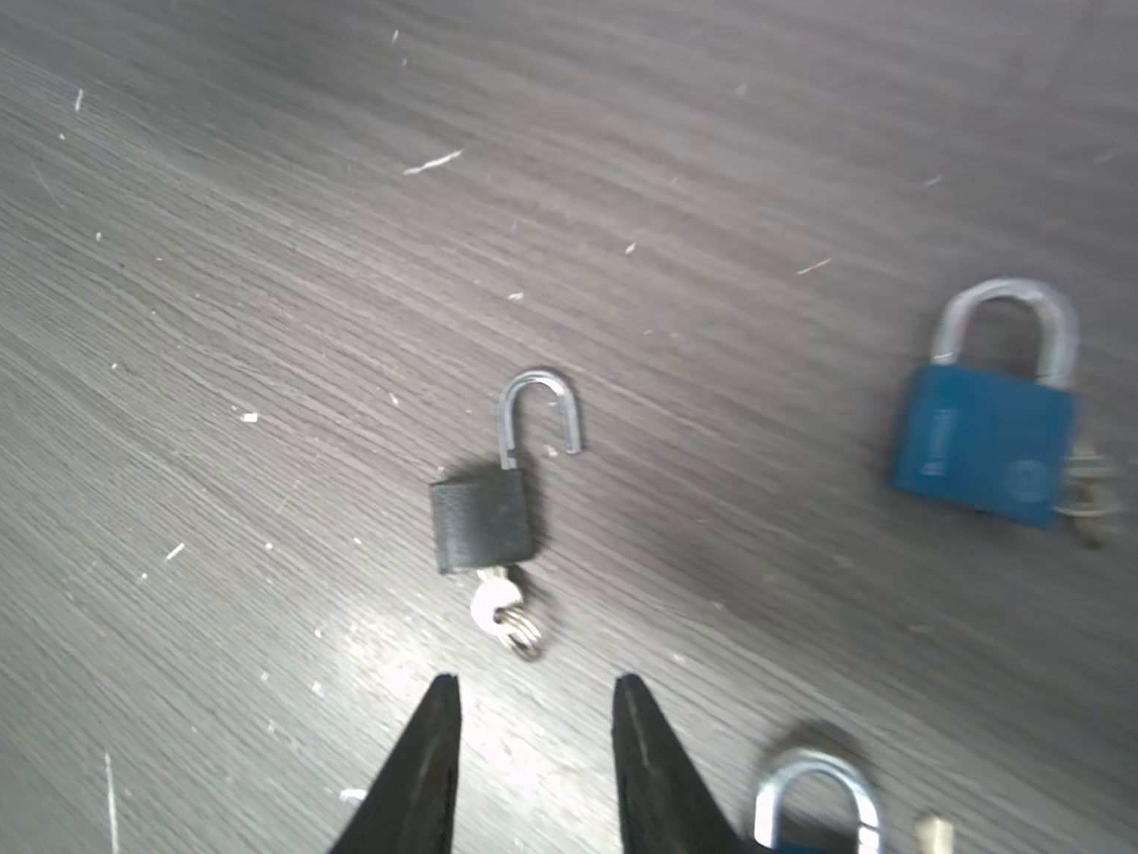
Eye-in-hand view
### Would pulling the shackle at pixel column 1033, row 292 to the left bring it closer to the centre of the photo?
yes

### After turning this image 90 degrees to the right, is the shackle in the bottom or top half?
bottom

